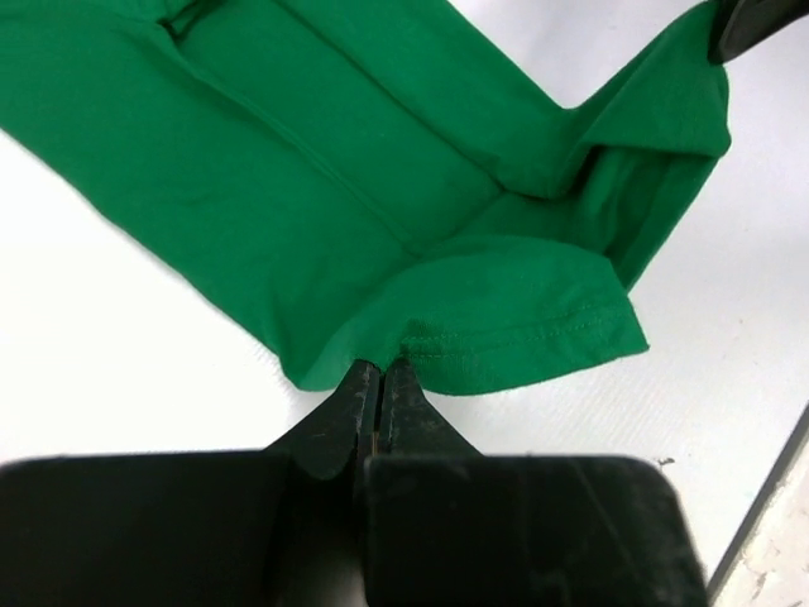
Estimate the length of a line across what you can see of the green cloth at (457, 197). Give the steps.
True size ≈ 30.9 cm
Opposite edges: (87, 197), (693, 197)
Size in pixels = 693 - 87 = 606 px
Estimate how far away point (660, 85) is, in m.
0.219
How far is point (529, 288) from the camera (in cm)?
18.8
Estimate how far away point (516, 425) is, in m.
0.307
